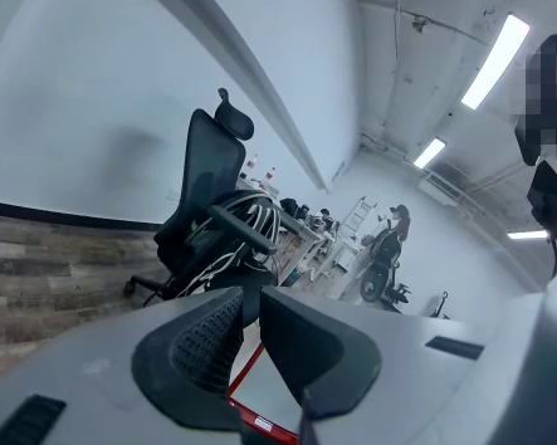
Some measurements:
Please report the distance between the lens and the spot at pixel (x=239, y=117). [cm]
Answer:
91.4 cm
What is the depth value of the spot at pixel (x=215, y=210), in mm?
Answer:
546 mm
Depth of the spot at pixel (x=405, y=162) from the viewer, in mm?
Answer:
4263 mm
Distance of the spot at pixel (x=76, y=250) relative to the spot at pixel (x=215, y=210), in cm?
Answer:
92.3 cm
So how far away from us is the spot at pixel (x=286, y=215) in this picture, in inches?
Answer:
53.8 in
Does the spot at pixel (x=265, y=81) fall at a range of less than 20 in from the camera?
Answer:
no
